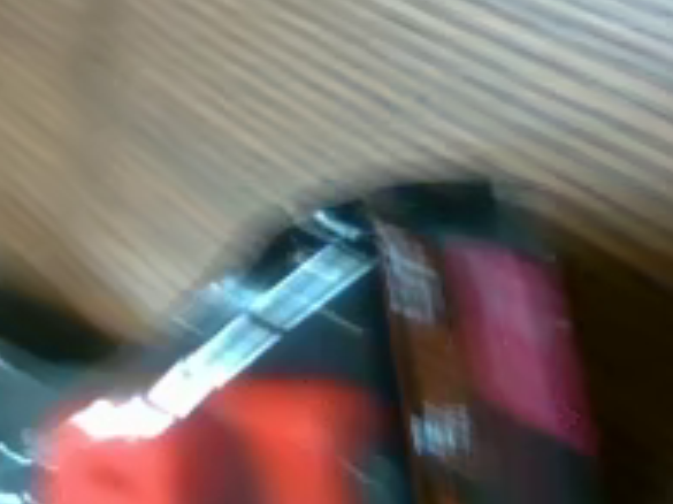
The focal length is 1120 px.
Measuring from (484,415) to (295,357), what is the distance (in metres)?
0.019

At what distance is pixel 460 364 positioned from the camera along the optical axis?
0.312 feet

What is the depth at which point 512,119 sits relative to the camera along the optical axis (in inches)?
4.18

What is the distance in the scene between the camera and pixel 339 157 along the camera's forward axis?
0.400 feet

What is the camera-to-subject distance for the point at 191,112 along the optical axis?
0.455 feet

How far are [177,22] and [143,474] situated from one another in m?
0.055

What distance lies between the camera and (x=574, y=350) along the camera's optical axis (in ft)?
0.345

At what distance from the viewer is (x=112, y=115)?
15.1cm

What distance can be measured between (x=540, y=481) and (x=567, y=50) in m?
0.037

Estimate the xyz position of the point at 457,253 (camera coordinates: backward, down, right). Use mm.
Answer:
(-95, 0, 10)

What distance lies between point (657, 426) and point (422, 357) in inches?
0.86

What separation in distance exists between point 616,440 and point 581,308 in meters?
0.012

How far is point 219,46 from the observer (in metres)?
0.133

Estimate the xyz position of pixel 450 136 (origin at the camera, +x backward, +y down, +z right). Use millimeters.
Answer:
(-111, -11, 11)

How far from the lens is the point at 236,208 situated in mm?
135

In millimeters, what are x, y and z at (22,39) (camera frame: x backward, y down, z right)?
(-164, -32, -47)

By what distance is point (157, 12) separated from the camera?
141mm

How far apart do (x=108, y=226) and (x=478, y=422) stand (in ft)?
0.252
